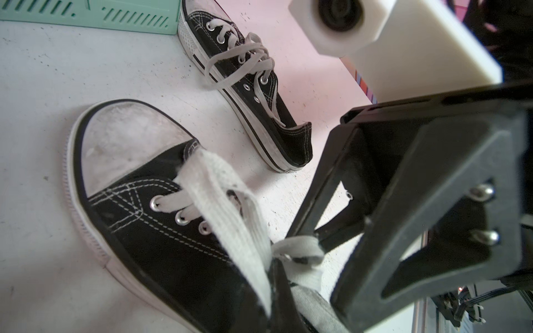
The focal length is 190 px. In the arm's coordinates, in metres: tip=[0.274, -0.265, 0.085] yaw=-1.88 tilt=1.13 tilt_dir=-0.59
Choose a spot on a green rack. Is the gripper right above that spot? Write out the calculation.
Green rack: at (115, 17)
Where the gripper would land: (220, 277)
Error right in the image ≈ -0.140 m
Error up in the image ≈ 0.197 m
Image right, in the arm's axes = (cos(yaw), sin(yaw)) = (cos(-1.88), sin(-1.88)) = (-0.304, -0.953)
Image up, in the arm's axes = (-sin(yaw), cos(yaw)) = (0.953, -0.304)
Move = error right × image right + error up × image up = -0.140 × (-0.304, -0.953) + 0.197 × (0.953, -0.304) = (0.230, 0.074) m
Target = tip + move = (0.274, -0.265) + (0.230, 0.074) = (0.504, -0.191) m
Distance to move = √(0.230² + 0.074²) = 0.242 m
Lined up (within 0.02 m)? 0.242 ≥ 0.02, so no
